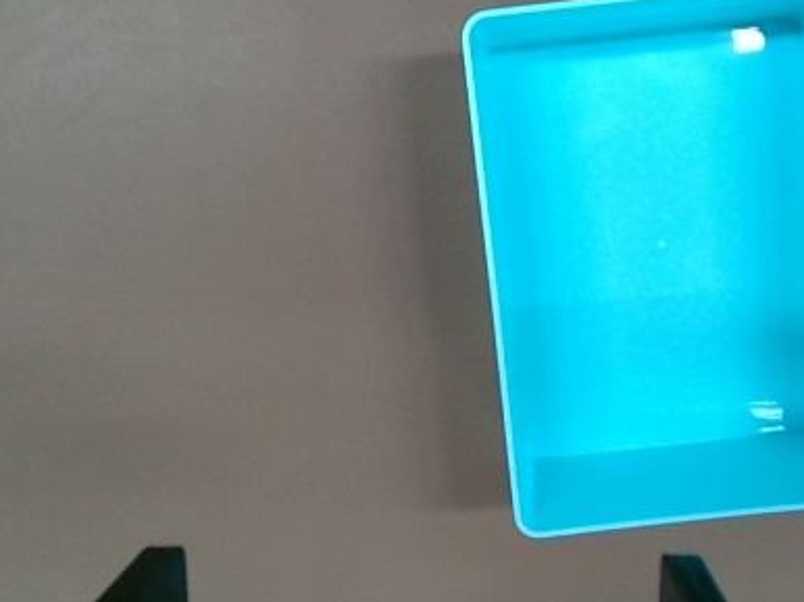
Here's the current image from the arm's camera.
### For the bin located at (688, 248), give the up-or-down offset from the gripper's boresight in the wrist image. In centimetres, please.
3.0cm up

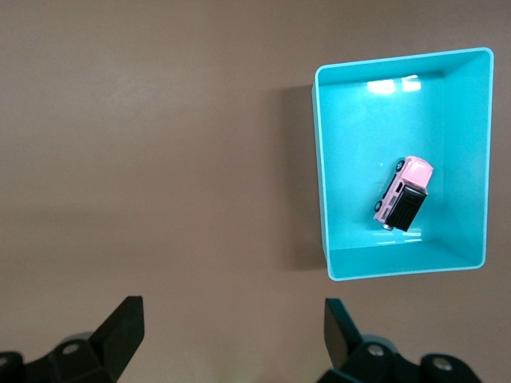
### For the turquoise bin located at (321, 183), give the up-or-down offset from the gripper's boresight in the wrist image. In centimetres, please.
4.0cm up

